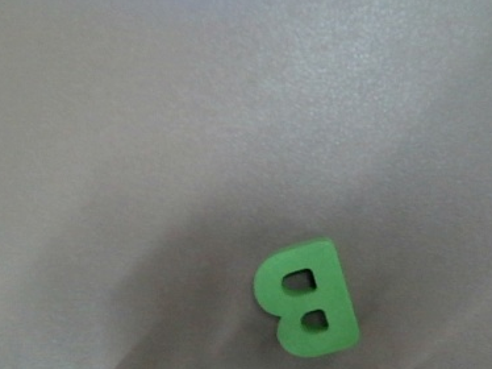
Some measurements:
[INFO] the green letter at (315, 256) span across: 0.9in
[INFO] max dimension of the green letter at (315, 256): 1.2in
